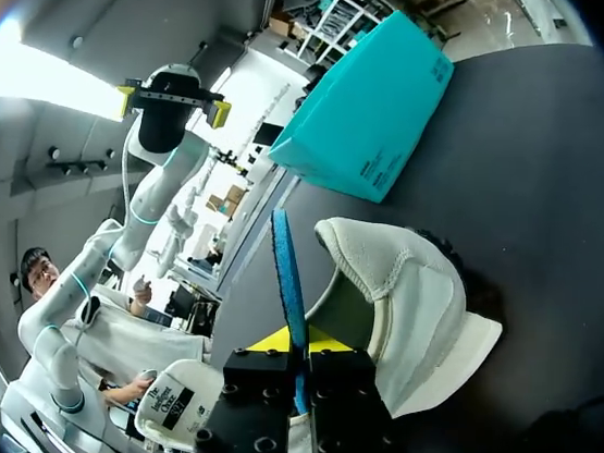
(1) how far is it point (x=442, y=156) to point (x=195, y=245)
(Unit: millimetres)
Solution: 4867 millimetres.
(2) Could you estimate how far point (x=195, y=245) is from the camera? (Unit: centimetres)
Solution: 443.0 centimetres.
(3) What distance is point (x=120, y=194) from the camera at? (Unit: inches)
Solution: 154.0 inches.
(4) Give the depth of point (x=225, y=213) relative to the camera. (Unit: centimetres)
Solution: 433.9 centimetres.
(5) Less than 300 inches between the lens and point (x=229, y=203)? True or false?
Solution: True.
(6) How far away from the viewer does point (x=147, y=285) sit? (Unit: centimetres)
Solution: 76.5 centimetres.
